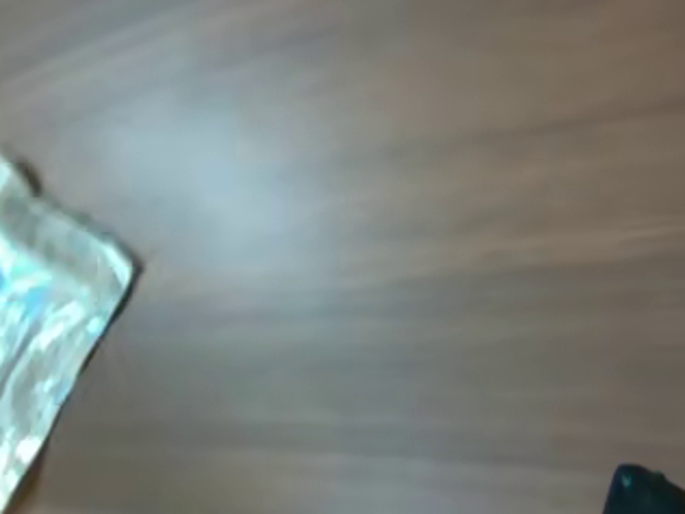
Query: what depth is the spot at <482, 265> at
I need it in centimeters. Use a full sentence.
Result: From the viewpoint of this photo, the spot at <482, 265> is 30.2cm away.
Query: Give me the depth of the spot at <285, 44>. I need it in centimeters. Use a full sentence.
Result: The camera is separated from the spot at <285, 44> by 33.4cm.
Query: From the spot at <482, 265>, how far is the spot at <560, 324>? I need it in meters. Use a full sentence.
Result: distance from the spot at <482, 265> to the spot at <560, 324> is roughly 0.038m
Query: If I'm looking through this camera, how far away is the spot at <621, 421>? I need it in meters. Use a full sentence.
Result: The spot at <621, 421> is at a depth of 0.284m.
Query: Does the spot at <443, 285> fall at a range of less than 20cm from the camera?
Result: Nope.
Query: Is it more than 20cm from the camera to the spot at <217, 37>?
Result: Yep.
